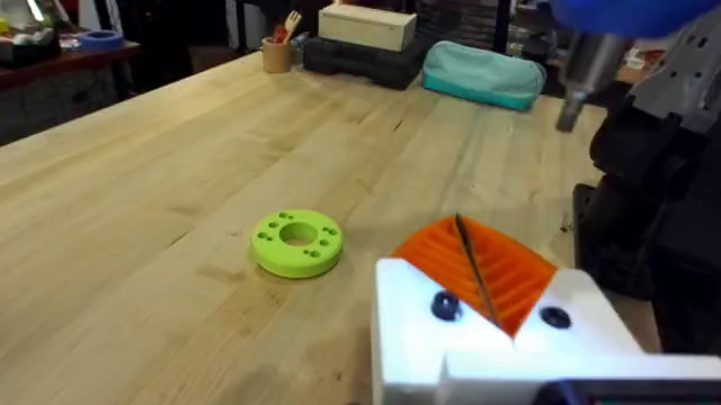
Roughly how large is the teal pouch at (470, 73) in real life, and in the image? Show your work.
True size ≈ 25.9 cm
Opposite edges: (424, 62), (542, 90)
Size in pixels = √((542 - 424)² + (90 - 62)²) = 121 px
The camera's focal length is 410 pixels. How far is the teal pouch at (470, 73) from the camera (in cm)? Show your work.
Distance = focal length × true size / size in pixels = 410 × 25.9 / 121 = 87.8 cm
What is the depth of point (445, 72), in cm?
90.1
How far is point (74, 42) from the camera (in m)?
1.404
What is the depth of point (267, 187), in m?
0.555
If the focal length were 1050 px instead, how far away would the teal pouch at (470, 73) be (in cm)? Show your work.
Distance = focal length × true size / size in pixels = 1050 × 25.9 / 121 = 224.8 cm
